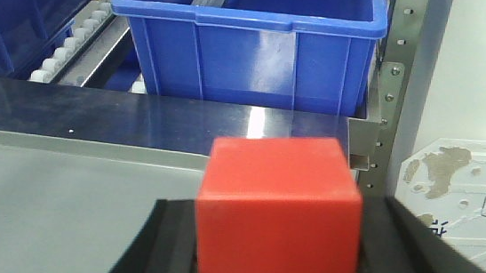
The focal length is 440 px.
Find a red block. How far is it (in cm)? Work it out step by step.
Pixel: (279, 217)
Endpoints: (197, 234), (360, 234)
Apparent size = 360 − 197 = 163 px
Actual size ≈ 3.2 cm
Distance = focal length × actual size / apparent size = 440 × 3.2 / 163 = 8.6 cm
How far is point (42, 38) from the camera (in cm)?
75.2
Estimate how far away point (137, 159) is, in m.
0.497
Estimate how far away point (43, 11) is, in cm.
74.5
